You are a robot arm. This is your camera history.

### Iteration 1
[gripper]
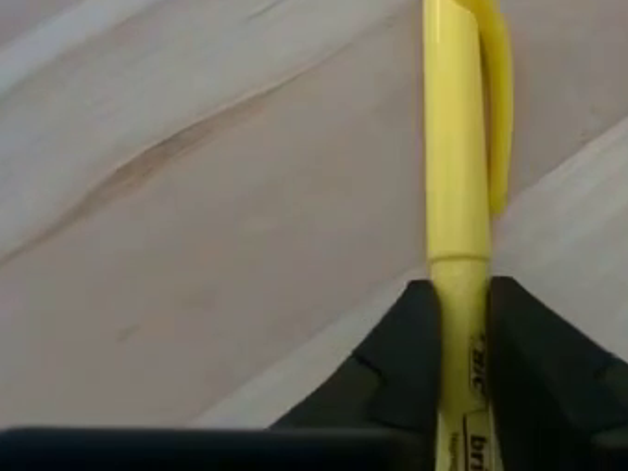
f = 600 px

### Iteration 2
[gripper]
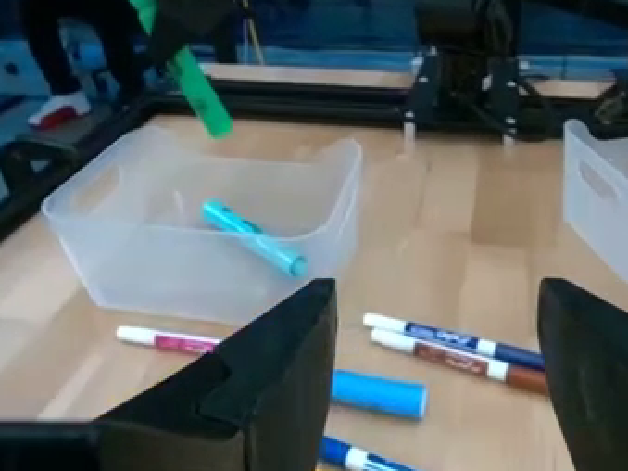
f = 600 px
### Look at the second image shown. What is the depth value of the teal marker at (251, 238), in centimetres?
roughly 37.2 centimetres


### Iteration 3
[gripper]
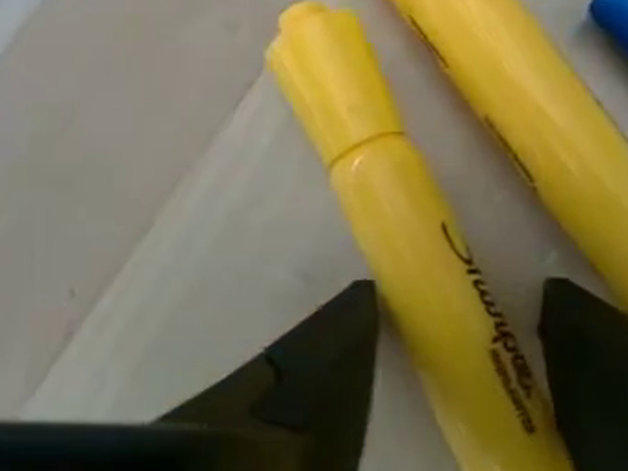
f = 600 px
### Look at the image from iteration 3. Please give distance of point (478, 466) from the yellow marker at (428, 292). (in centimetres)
roughly 2.8 centimetres

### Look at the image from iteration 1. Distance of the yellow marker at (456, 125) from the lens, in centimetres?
roughly 10.9 centimetres


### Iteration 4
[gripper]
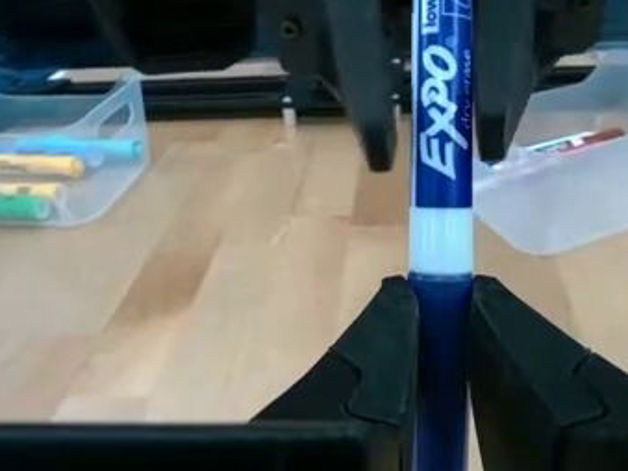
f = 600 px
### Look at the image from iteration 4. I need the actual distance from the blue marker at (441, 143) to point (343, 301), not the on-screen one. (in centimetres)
roughly 28.8 centimetres

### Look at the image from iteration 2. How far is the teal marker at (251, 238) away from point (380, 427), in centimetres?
roughly 13.4 centimetres

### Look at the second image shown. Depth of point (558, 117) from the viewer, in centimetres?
roughly 61.2 centimetres

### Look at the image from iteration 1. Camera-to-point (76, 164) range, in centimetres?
roughly 13.1 centimetres

